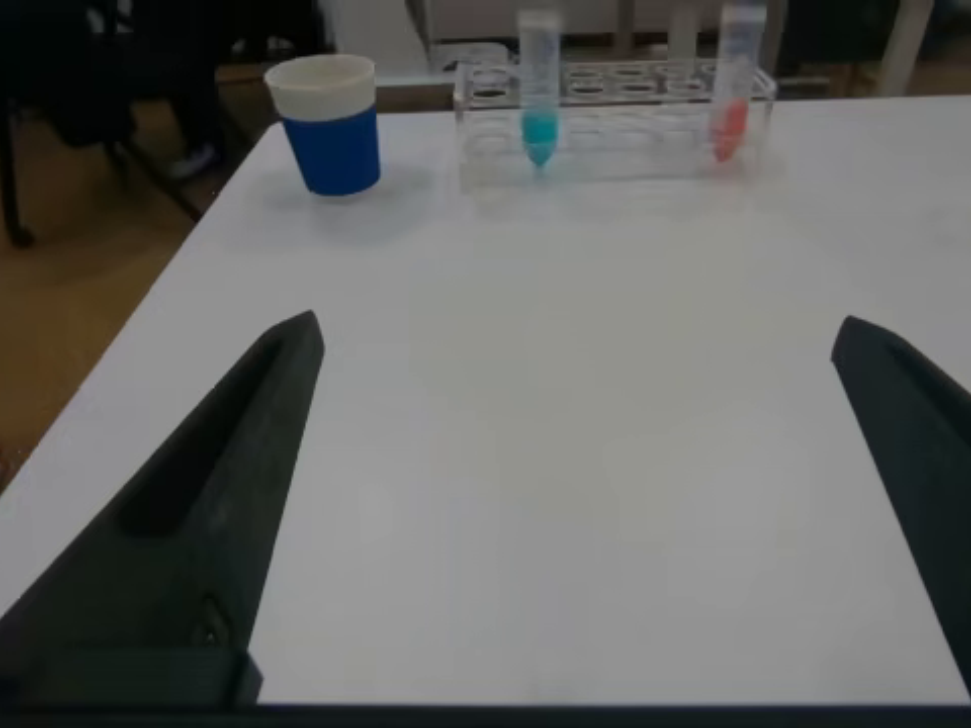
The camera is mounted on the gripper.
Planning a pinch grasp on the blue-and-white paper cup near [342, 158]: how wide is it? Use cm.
Maybe 6.3 centimeters.

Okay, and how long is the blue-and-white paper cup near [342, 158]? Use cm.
My estimate is 10.4 centimeters.

